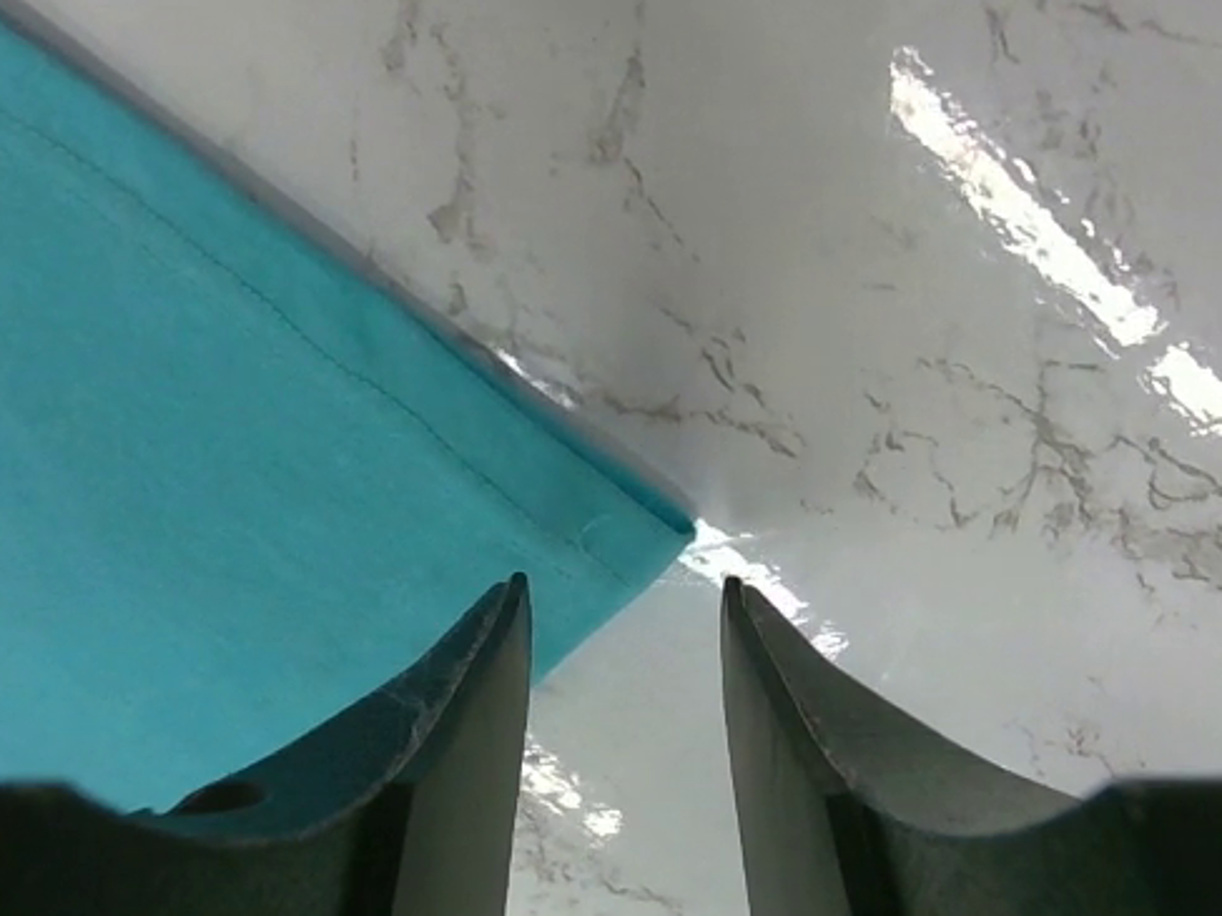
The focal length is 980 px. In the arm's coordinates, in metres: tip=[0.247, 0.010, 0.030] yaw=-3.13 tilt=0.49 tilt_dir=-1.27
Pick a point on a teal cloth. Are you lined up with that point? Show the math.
Teal cloth: pixel (174, 485)
Going straight down, the gripper lands at: (642, 542)
Error right in the picture ≈ -0.085 m
Error up in the picture ≈ 0.007 m
Picture right, in the arm's axes = (cos(yaw), sin(yaw)) = (cos(-3.13), sin(-3.13)) = (-1.000, -0.012)
Picture up, in the arm's axes = (-sin(yaw), cos(yaw)) = (0.012, -1.000)
Move = error right × picture right + error up × picture up = -0.085 × (-1.000, -0.012) + 0.007 × (0.012, -1.000) = (0.085, -0.006) m
New position = tip + move = (0.247, 0.010) + (0.085, -0.006) = (0.332, 0.004) m
Distance to move = √(0.085² + (-0.006)²) = 0.085 m
Lined up (within 0.02 m)? 0.085 ≥ 0.02, so no
